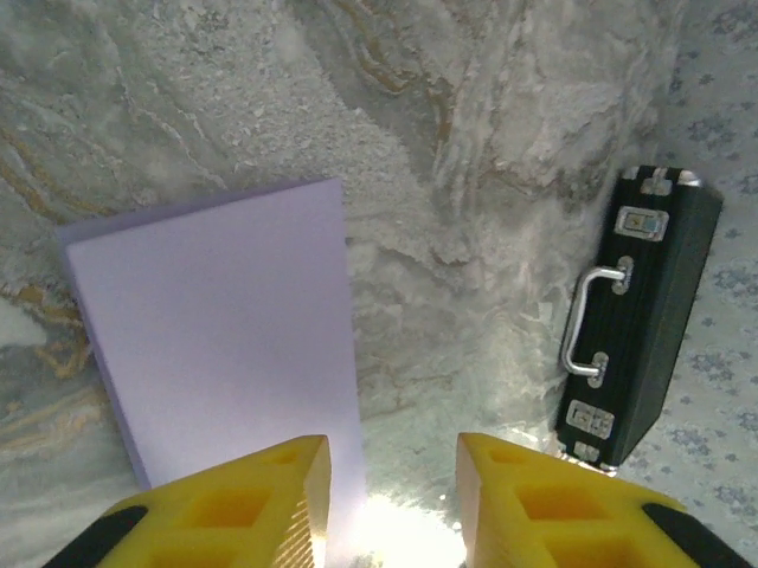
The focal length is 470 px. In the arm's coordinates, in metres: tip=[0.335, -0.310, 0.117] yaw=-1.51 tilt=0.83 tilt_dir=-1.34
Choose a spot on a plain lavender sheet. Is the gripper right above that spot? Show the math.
Plain lavender sheet: at (214, 298)
Spot straight below the gripper: (182, 329)
Offset right in the image ≈ 0.012 m
Offset up in the image ≈ 0.008 m
Image right, in the arm's axes = (cos(yaw), sin(yaw)) = (cos(-1.51), sin(-1.51)) = (0.061, -0.998)
Image up, in the arm's axes = (-sin(yaw), cos(yaw)) = (0.998, 0.061)
Move = offset right · image right + offset up · image up = 0.012 · (0.061, -0.998) + 0.008 · (0.998, 0.061) = (0.009, -0.011) m
Target = tip + move = (0.335, -0.310) + (0.009, -0.011) = (0.344, -0.321) m
Length of the move = √(0.009² + (-0.011)²) = 0.014 m
Lined up (within 0.02 m)? 0.014 < 0.02, so yes
